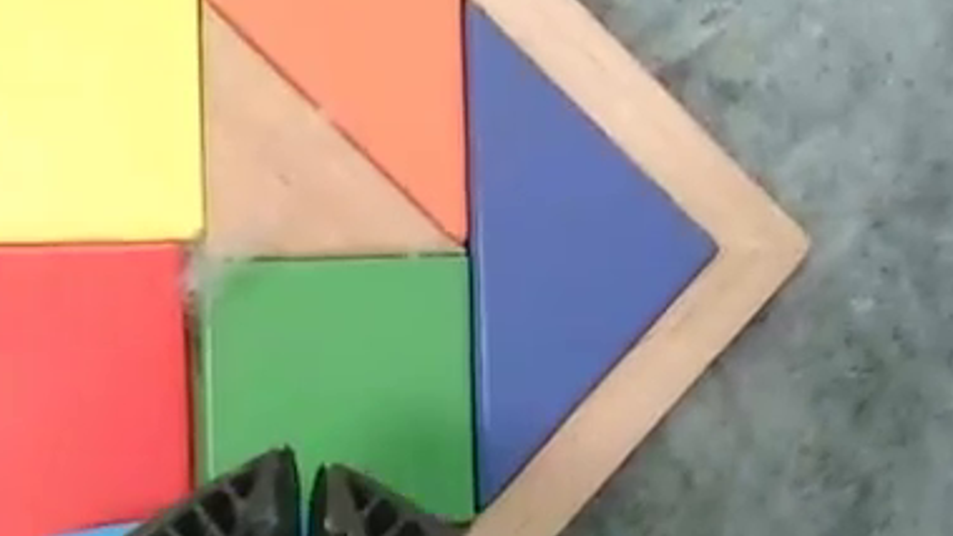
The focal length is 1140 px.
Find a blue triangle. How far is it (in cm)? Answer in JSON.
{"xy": [567, 250], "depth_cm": 16.5}
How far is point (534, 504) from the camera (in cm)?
16.3
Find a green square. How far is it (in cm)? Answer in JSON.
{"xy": [335, 368], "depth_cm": 15.9}
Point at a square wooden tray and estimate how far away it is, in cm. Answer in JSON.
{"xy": [738, 250], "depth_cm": 16.7}
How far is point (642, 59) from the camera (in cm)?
17.1
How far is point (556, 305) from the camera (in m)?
0.164
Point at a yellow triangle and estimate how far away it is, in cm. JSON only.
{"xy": [1, 61], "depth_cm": 15.9}
